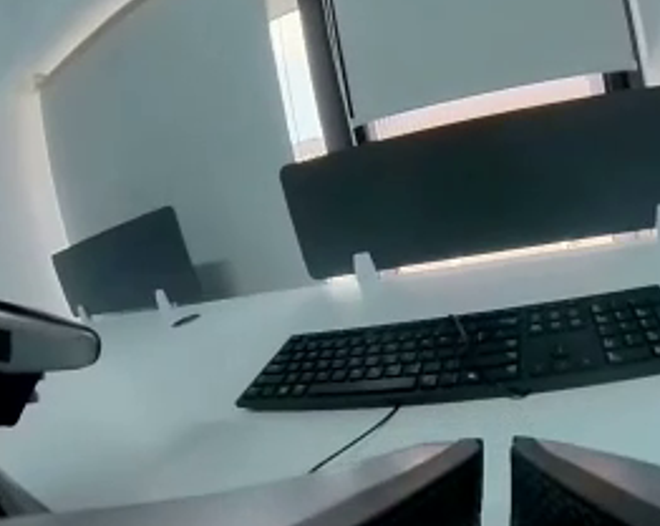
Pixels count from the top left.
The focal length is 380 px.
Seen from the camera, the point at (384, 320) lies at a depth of 51.9 cm.
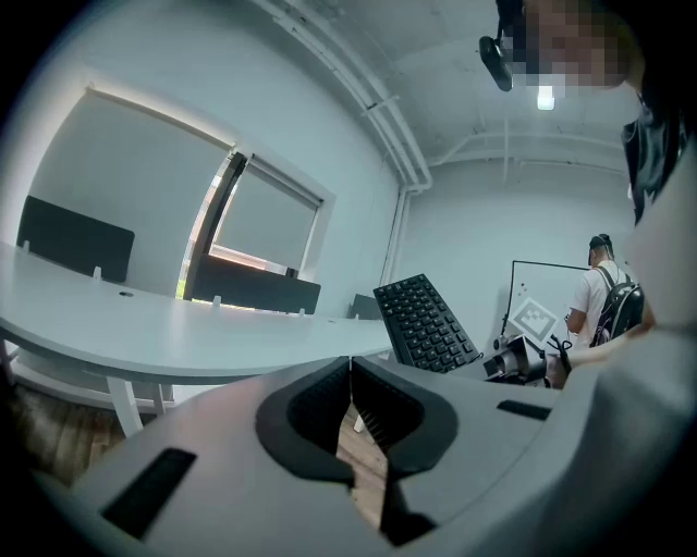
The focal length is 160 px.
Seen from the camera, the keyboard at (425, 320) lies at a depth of 27.1 cm.
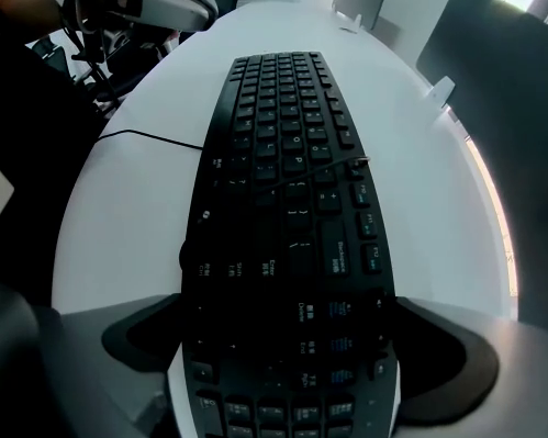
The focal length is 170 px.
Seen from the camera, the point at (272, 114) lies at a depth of 12.9 cm.
